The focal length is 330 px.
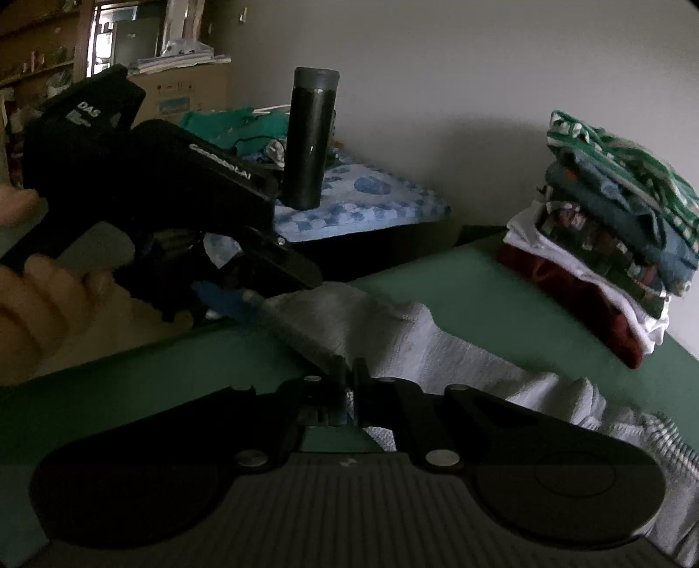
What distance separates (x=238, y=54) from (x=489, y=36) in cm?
124.5

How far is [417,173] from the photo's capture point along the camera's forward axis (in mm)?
708

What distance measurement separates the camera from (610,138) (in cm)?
26.3

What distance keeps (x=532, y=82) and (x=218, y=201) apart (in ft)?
1.907

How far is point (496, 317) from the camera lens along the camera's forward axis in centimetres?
29.8

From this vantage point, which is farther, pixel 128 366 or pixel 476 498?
pixel 128 366

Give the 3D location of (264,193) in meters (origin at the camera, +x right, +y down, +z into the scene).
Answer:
(-0.042, -0.044, 0.151)

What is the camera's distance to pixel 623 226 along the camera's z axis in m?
0.251

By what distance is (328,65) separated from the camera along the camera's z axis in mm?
808

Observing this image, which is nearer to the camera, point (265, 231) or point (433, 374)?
point (265, 231)

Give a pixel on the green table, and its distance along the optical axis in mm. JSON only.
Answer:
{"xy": [502, 280], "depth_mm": 359}

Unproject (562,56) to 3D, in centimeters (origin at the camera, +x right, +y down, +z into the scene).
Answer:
(36.5, -39.3, 36.9)

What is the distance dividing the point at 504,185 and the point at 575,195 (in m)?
0.289

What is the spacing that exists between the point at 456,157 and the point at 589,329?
0.448m

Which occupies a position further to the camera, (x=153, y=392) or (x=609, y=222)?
(x=609, y=222)

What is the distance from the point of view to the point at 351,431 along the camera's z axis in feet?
0.594

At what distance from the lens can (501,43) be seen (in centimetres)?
44.3

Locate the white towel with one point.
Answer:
(393, 333)

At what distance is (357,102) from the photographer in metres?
0.774
